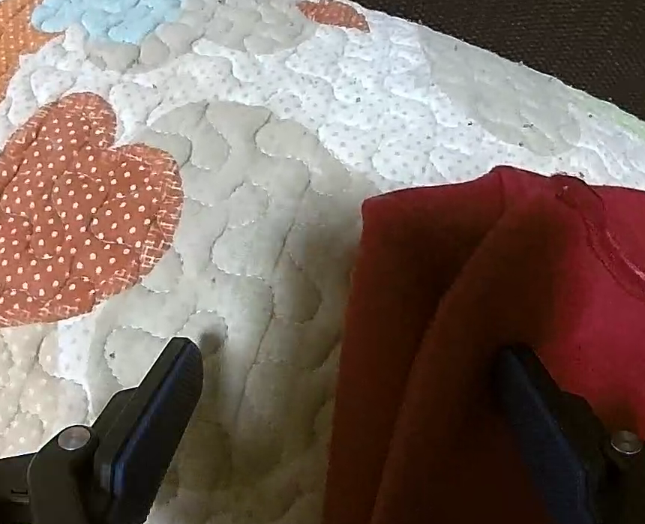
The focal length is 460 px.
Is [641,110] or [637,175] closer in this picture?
[637,175]

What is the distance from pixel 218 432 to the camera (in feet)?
0.407

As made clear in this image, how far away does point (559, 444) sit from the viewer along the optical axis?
75 millimetres

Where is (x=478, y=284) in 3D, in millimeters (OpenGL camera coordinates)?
(42, -6, -118)

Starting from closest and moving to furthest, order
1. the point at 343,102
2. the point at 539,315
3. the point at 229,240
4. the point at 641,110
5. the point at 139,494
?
1. the point at 139,494
2. the point at 539,315
3. the point at 229,240
4. the point at 343,102
5. the point at 641,110

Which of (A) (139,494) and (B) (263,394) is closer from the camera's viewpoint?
(A) (139,494)

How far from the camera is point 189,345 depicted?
4.43 inches

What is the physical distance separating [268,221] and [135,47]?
0.353 feet

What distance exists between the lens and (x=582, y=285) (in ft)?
0.421

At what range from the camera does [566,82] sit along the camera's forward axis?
0.807 ft

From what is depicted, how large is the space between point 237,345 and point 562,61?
250mm

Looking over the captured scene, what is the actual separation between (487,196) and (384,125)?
0.191 feet

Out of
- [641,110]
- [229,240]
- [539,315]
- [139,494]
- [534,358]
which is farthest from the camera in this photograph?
[641,110]

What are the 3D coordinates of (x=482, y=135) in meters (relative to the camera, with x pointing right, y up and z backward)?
(0.068, 0.053, -0.182)

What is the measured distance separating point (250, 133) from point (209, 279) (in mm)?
59

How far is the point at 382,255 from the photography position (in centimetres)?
12.6

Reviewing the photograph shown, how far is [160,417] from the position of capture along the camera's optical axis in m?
0.091

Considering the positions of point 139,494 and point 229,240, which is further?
point 229,240

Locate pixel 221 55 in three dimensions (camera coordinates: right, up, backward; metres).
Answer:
(-0.045, 0.089, -0.183)

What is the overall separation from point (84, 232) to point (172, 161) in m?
0.040

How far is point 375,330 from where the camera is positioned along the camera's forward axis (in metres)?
0.120

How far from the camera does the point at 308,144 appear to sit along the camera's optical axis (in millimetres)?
166

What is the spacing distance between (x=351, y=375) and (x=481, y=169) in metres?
0.102
